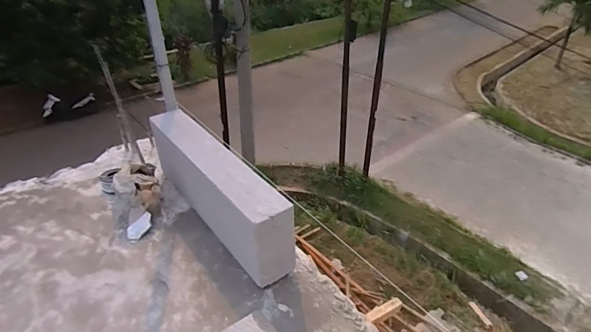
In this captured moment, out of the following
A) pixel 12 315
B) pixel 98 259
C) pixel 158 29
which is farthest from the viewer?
pixel 158 29

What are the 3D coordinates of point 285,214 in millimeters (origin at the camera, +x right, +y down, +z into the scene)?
(-22, 101, 824)

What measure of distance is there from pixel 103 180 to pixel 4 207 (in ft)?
0.916

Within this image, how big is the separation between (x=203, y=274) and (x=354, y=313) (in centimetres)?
36.0

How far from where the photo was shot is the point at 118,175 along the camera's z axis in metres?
1.045

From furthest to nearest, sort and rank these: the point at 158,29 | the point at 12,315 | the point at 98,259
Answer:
the point at 158,29 → the point at 98,259 → the point at 12,315

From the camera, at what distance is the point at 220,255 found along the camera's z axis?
0.995 m

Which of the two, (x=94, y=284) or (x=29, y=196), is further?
(x=29, y=196)

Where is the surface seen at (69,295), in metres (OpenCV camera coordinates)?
(-0.508, 0.291, 0.890)

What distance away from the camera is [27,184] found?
3.998 ft

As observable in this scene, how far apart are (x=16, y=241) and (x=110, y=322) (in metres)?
0.404

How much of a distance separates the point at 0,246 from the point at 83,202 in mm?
226

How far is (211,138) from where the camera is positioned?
1.028 meters

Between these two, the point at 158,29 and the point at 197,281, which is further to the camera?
the point at 158,29

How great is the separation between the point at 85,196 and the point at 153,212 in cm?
26.3

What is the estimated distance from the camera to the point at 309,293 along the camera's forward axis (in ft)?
2.903

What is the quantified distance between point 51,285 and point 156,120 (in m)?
0.494

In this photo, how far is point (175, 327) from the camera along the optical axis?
82.2 centimetres

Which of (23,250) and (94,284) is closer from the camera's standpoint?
(94,284)

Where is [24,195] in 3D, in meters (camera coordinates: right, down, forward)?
(-0.821, 0.089, 1.202)

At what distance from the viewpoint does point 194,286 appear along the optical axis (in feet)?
2.978

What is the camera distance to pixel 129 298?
0.875 metres

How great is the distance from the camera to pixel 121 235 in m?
1.017
